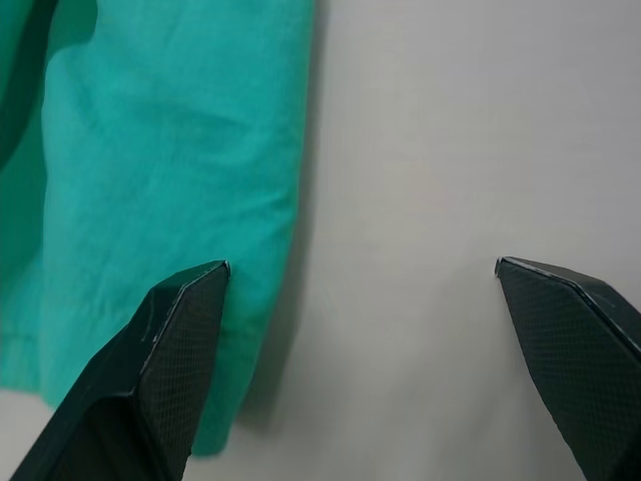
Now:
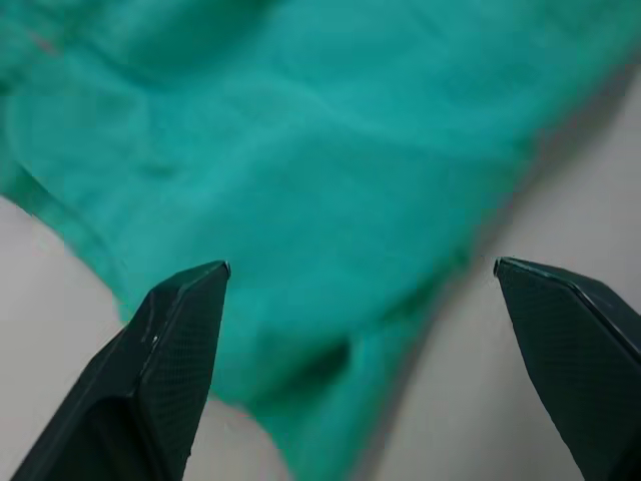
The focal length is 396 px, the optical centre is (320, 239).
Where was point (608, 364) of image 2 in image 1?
on the gripper
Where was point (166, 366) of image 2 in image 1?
on the gripper
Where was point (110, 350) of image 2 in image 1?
on the gripper
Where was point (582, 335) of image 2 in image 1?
on the gripper
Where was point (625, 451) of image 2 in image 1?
on the gripper
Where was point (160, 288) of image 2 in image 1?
on the gripper
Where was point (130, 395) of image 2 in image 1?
on the gripper
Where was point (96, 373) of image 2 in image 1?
on the gripper
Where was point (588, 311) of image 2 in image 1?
on the gripper
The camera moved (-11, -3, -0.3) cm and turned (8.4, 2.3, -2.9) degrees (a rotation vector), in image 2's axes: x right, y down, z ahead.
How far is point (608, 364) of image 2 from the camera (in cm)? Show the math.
Match in image 1: it moves with the camera, so can't triangulate
Depth by eye ≈ 6.4 cm
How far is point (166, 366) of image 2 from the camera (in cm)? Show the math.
Match in image 1: it moves with the camera, so can't triangulate
Depth by eye ≈ 6.5 cm
